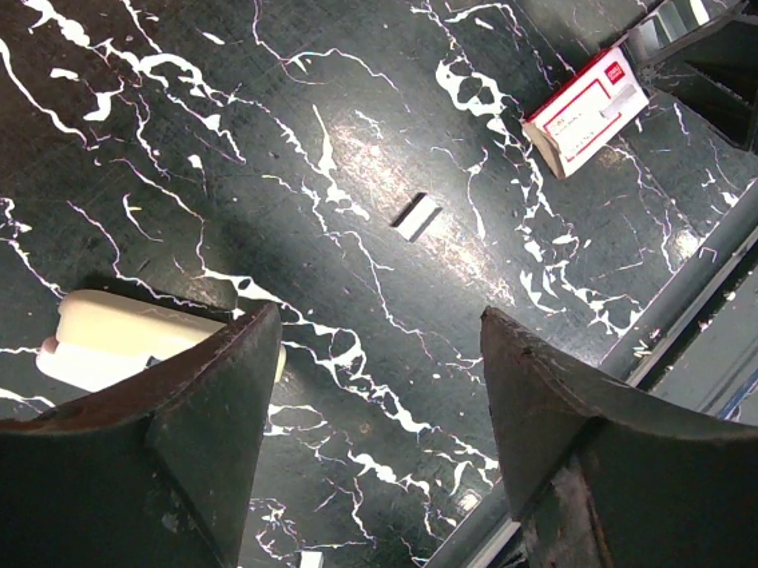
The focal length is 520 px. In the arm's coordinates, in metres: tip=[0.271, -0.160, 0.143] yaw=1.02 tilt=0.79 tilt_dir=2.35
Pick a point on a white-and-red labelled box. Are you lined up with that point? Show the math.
White-and-red labelled box: pixel (603, 99)
Going straight down, the gripper lands at: (321, 263)
Gap right in the image ≈ 0.157 m
Gap up in the image ≈ 0.092 m
Image right, in the arm's axes = (cos(yaw), sin(yaw)) = (cos(1.02), sin(1.02)) = (0.523, 0.852)
Image up, in the arm's axes = (-sin(yaw), cos(yaw)) = (-0.852, 0.523)
Move = gap right × image right + gap up × image up = 0.157 × (0.523, 0.852) + 0.092 × (-0.852, 0.523) = (0.004, 0.182) m
Goal = tip + move = (0.271, -0.160) + (0.004, 0.182) = (0.275, 0.022) m
Distance to move = √(0.004² + 0.182²) = 0.182 m
Lined up (within 0.02 m)? 0.182 ≥ 0.02, so no
